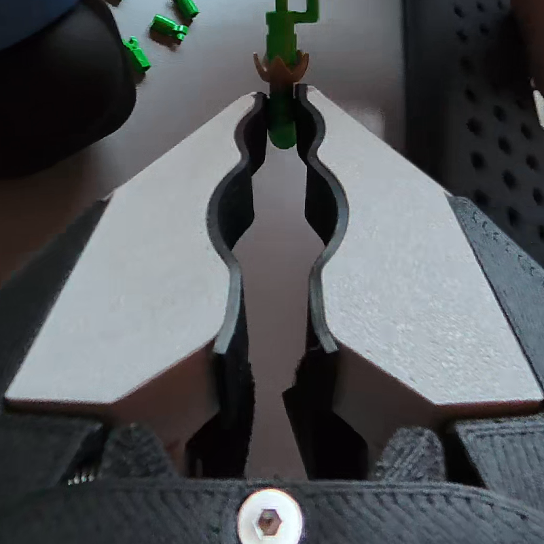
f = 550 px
* **measured depth of pixel x=197, y=41:** 211 mm
* **camera range gap pixel x=415, y=225 over pixel x=325, y=536:** 33 mm
* **pixel x=197, y=41 to pixel x=325, y=536 dist:** 199 mm
* **viewer distance to pixel x=276, y=178:** 216 mm
